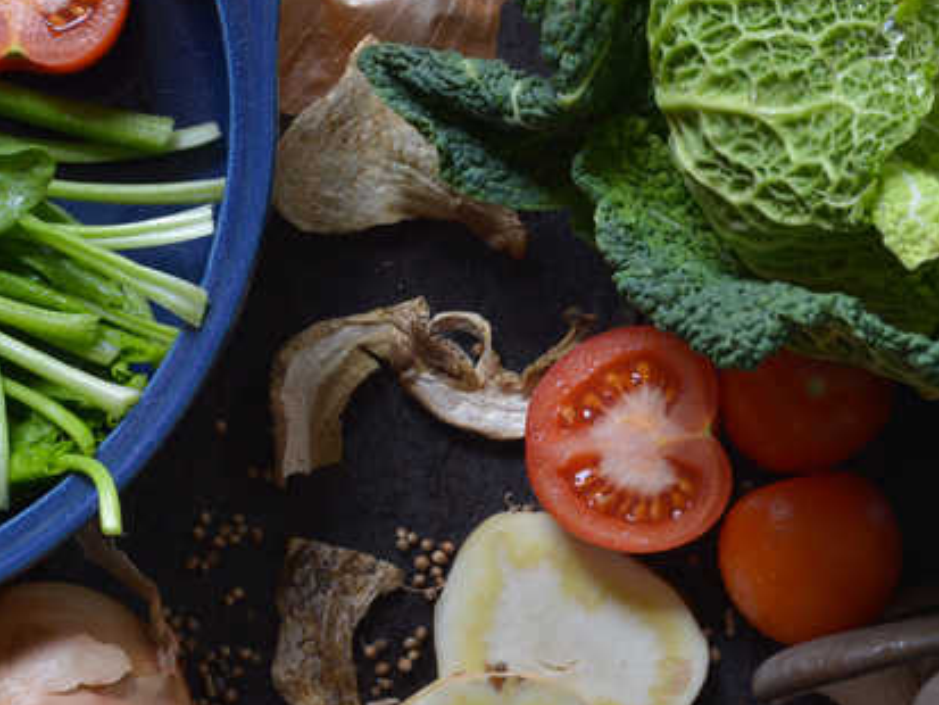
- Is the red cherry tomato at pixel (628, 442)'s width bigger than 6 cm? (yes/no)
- no
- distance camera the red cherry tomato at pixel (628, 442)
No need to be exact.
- 54 cm
